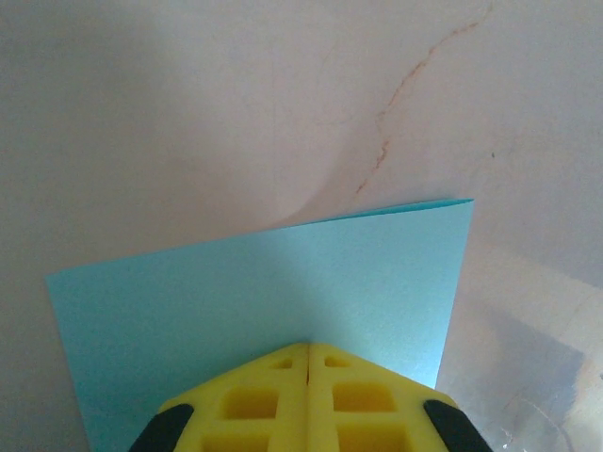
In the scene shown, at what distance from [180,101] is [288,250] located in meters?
0.037

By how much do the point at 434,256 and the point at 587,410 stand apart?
9.63 inches

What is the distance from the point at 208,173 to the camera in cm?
6.6

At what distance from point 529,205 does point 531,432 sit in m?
0.156

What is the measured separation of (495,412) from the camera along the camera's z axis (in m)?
0.171

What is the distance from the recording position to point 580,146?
134mm

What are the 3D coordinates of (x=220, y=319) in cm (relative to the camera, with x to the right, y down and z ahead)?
(-1.7, 2.0, 7.7)

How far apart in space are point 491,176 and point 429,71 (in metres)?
0.043

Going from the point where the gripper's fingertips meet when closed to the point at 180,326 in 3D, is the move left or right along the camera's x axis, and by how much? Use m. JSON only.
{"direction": "left", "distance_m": 0.026}

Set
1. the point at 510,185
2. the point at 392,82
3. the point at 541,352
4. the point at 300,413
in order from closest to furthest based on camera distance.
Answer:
1. the point at 300,413
2. the point at 392,82
3. the point at 510,185
4. the point at 541,352

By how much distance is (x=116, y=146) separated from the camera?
0.057 m

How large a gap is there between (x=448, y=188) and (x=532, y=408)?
0.164 m

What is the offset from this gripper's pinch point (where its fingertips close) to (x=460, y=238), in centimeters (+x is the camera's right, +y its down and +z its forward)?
(4.7, -3.1, 1.9)

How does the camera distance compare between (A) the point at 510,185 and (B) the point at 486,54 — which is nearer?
(B) the point at 486,54

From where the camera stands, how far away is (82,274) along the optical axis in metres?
0.061

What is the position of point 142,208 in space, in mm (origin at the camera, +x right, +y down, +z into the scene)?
(-27, -3, 62)

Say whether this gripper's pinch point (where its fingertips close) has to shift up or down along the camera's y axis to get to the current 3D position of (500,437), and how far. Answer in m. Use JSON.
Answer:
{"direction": "down", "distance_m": 0.072}

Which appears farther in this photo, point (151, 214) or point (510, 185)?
point (510, 185)

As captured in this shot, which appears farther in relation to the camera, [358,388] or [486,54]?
[486,54]

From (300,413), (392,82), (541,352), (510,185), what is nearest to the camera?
(300,413)

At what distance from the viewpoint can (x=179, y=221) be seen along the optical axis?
0.218 ft

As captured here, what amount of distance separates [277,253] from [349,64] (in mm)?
41

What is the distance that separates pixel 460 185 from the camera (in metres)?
0.105

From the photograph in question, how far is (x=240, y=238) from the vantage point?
74 mm

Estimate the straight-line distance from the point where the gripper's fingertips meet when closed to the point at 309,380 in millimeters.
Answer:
23

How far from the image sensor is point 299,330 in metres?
0.088

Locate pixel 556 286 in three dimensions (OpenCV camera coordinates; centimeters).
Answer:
(11.2, 2.7, 16.2)
